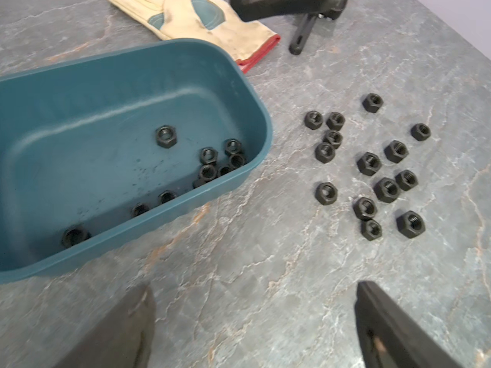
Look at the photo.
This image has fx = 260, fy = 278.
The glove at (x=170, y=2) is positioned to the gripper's left.
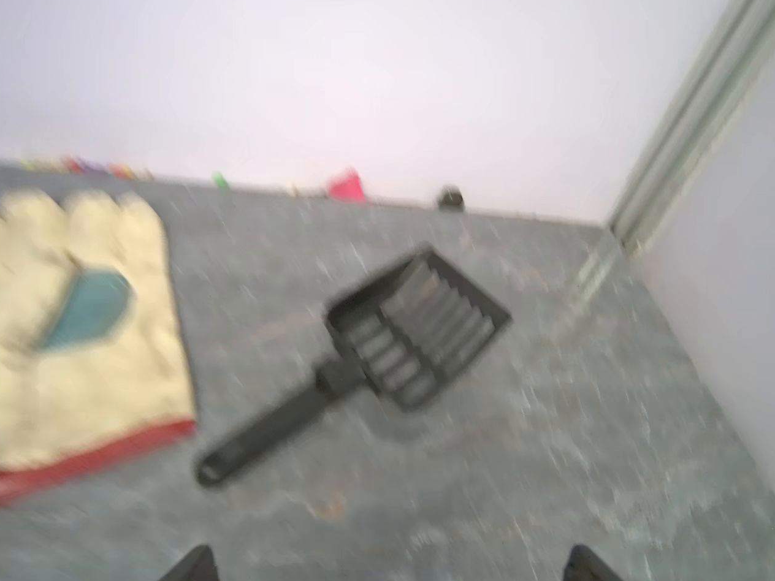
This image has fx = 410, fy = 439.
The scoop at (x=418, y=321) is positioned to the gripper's right.
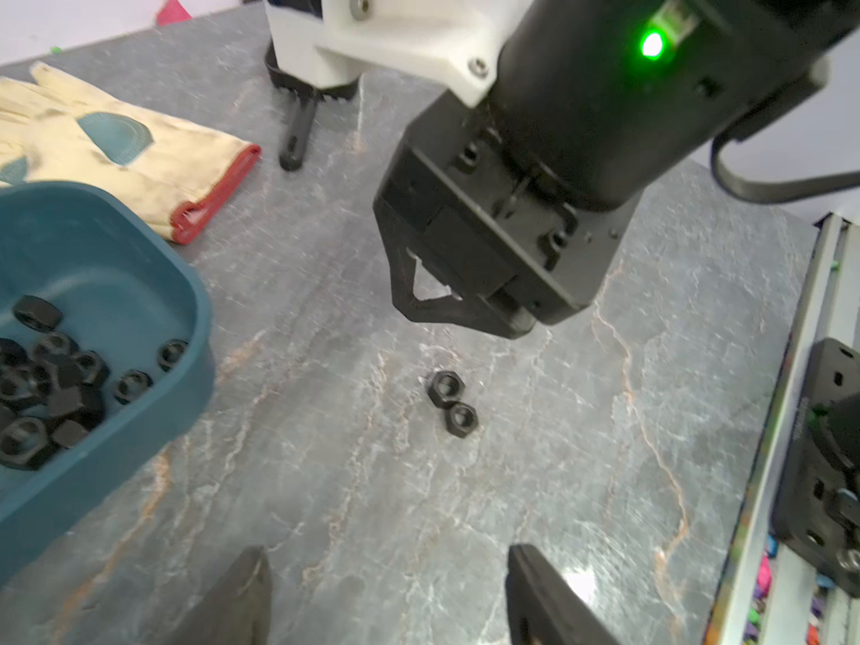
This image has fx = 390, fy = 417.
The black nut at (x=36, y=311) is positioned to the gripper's left.
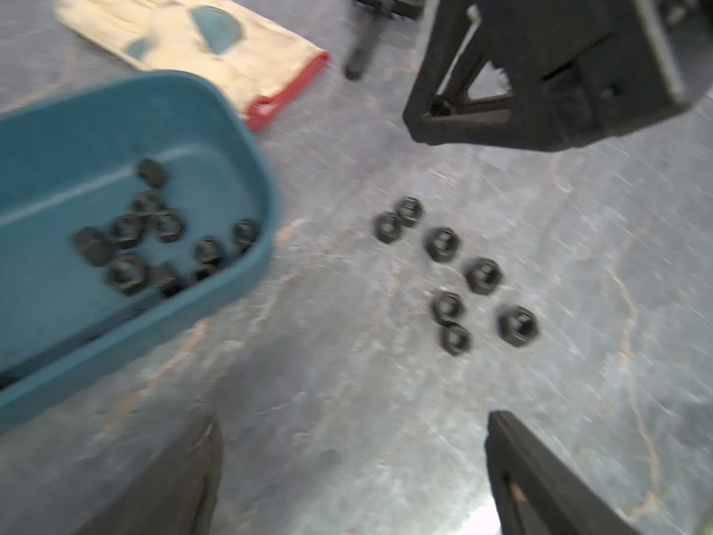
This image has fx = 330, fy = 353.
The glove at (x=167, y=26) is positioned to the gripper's left.
